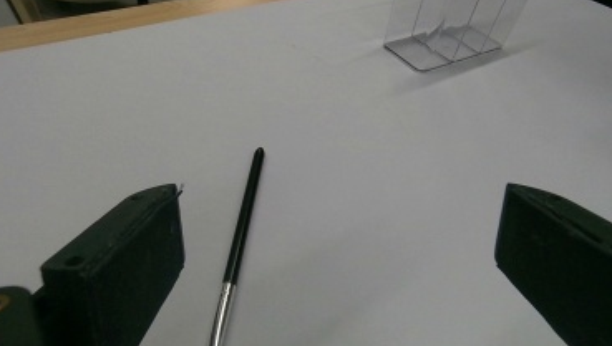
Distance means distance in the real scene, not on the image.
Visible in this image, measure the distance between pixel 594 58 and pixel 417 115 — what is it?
0.823 ft

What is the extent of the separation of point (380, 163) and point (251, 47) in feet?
0.595

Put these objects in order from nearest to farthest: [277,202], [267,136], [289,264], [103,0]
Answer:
[289,264] < [277,202] < [267,136] < [103,0]

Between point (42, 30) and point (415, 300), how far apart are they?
439 millimetres

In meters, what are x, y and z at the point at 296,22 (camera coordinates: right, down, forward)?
(-0.011, -0.163, 0.390)

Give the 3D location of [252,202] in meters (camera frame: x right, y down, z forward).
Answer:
(-0.032, 0.018, 0.218)

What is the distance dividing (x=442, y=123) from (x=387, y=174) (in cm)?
8.1

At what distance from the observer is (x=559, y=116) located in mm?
310

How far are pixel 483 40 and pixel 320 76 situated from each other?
173 mm

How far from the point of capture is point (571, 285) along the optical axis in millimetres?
70

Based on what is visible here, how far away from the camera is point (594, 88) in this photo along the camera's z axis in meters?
0.347

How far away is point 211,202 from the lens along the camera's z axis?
8.59 inches

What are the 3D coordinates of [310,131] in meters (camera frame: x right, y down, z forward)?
(0.004, -0.031, 0.271)

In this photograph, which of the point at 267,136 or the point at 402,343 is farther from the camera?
the point at 267,136

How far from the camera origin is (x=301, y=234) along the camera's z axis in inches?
8.21

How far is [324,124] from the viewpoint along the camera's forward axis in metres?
0.277

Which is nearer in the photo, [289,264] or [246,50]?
[289,264]

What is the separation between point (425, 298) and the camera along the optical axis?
0.616 feet

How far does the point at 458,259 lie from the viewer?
20.6 cm

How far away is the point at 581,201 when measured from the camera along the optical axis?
24.5 centimetres

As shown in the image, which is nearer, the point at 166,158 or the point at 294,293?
the point at 294,293

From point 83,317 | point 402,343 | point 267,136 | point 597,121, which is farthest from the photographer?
point 597,121

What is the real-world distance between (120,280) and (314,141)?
8.10 inches
